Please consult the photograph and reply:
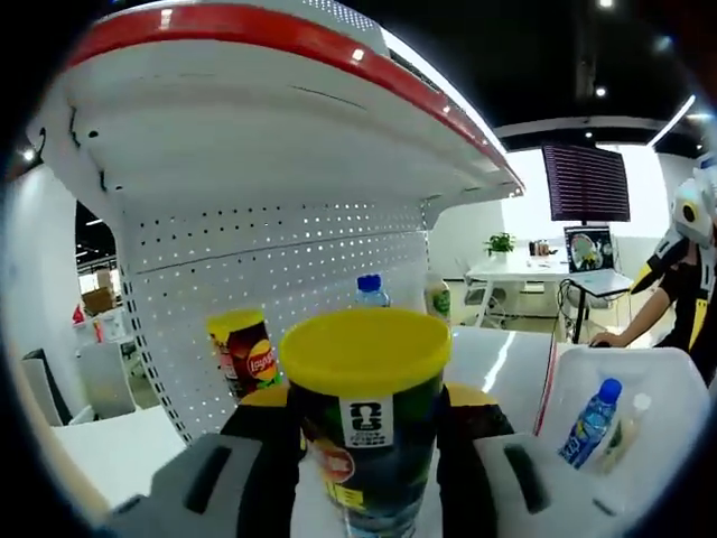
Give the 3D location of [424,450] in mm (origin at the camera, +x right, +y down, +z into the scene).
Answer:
(23, 70, 72)

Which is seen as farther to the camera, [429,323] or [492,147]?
[492,147]

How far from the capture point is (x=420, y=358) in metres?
0.070

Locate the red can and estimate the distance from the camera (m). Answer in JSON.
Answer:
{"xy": [244, 353], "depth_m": 0.204}

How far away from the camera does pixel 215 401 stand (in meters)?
0.264

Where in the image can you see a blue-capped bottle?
[589, 420]

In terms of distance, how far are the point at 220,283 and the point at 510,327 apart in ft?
9.581

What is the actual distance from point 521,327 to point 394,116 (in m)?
2.929

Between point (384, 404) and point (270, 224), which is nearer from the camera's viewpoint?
point (384, 404)

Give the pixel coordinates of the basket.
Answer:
[672,376]

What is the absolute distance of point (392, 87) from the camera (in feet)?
0.321

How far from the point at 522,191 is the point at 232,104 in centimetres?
55.6

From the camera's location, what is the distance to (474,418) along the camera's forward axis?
0.215 feet

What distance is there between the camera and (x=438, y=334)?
84mm

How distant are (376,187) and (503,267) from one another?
2.326 meters

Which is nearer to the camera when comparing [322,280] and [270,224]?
[270,224]

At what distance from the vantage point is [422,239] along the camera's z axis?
655 millimetres

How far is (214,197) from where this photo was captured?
9.84 inches

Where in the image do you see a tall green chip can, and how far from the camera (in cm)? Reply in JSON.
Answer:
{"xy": [364, 420], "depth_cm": 6.3}

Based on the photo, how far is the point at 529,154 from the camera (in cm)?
326.6

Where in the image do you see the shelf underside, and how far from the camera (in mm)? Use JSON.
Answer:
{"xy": [258, 123], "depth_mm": 114}

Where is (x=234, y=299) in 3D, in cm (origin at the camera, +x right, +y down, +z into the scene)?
(-19.3, 4.0, 30.6)
